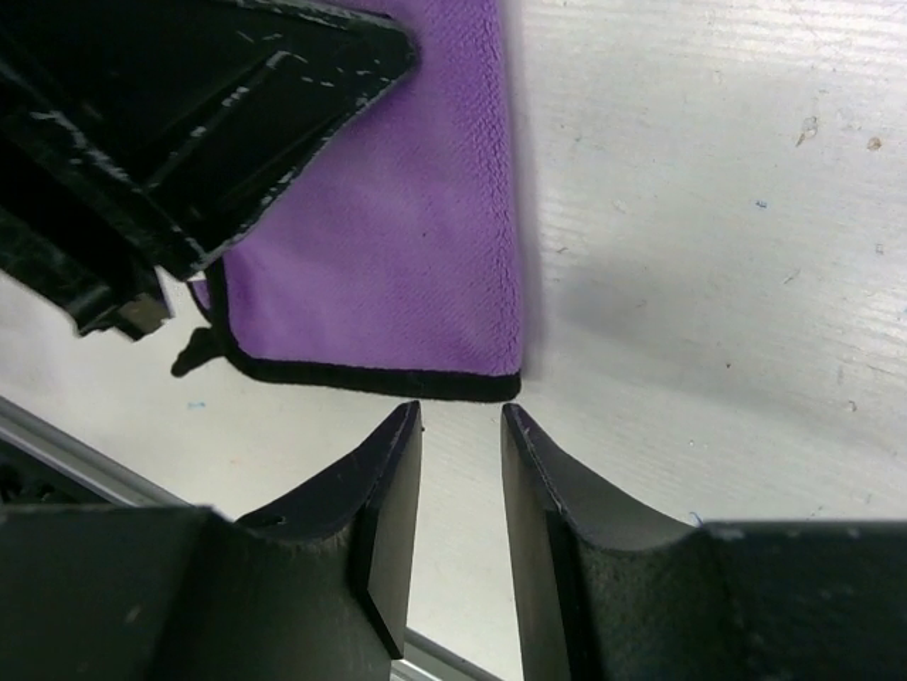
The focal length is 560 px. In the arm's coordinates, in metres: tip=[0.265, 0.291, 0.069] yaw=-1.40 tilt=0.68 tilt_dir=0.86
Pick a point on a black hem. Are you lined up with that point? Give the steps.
Black hem: pixel (461, 386)
Where the gripper would land if it went straight down: (526, 355)
Error right in the picture ≈ -0.022 m
Error up in the picture ≈ -0.015 m
Picture right, in the arm's axes = (cos(yaw), sin(yaw)) = (cos(-1.40), sin(-1.40)) = (0.170, -0.985)
Picture up, in the arm's axes = (-sin(yaw), cos(yaw)) = (0.985, 0.170)
Move = error right × picture right + error up × picture up = -0.022 × (0.170, -0.985) + (-0.015) × (0.985, 0.170) = (-0.019, 0.019) m
Goal = tip + move = (0.265, 0.291) + (-0.019, 0.019) = (0.246, 0.310) m
Length of the move = √((-0.019)² + 0.019²) = 0.027 m
Lined up (within 0.02 m)? 0.027 ≥ 0.02, so no
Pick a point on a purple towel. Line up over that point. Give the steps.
Purple towel: pixel (376, 280)
Where the gripper would land if it went straight down: (526, 355)
Error right in the picture ≈ -0.055 m
Error up in the picture ≈ 0.021 m
Picture right, in the arm's axes = (cos(yaw), sin(yaw)) = (cos(-1.40), sin(-1.40)) = (0.170, -0.985)
Picture up, in the arm's axes = (-sin(yaw), cos(yaw)) = (0.985, 0.170)
Move = error right × picture right + error up × picture up = -0.055 × (0.170, -0.985) + 0.021 × (0.985, 0.170) = (0.011, 0.058) m
Goal = tip + move = (0.265, 0.291) + (0.011, 0.058) = (0.276, 0.349) m
Length of the move = √(0.011² + 0.058²) = 0.059 m
Lined up before the move (within 0.02 m)? 0.059 ≥ 0.02, so no
